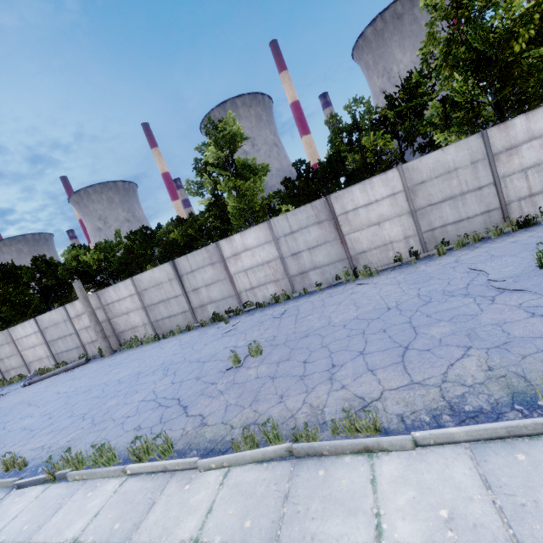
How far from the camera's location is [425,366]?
4383 mm

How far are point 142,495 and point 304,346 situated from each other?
4230mm

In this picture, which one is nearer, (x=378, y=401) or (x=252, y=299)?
(x=378, y=401)

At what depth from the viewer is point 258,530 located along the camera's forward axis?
9.36ft

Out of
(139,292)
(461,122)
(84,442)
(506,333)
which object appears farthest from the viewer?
(139,292)

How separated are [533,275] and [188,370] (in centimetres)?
918

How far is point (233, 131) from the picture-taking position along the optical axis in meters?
14.8

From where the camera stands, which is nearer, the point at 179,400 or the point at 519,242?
the point at 179,400

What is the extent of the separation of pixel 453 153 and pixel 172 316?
49.2ft

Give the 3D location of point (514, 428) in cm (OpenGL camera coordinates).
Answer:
(248, -160, -277)

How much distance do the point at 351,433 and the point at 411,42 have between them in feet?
291

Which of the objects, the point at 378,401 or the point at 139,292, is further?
the point at 139,292

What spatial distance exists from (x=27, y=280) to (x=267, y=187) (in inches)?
2496

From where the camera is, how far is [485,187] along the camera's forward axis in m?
10.1

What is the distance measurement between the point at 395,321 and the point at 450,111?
40.4 feet

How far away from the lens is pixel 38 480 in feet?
17.2

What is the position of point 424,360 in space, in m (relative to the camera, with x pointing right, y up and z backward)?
(2.57, -1.49, -4.56)

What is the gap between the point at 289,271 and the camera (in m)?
12.9

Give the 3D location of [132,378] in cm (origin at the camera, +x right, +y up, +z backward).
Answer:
(-497, -384, -972)

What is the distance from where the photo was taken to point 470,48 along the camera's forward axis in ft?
32.3

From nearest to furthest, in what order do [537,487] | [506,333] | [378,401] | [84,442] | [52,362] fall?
[537,487]
[378,401]
[506,333]
[84,442]
[52,362]

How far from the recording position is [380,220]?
36.8 ft

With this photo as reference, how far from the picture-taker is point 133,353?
13922 millimetres
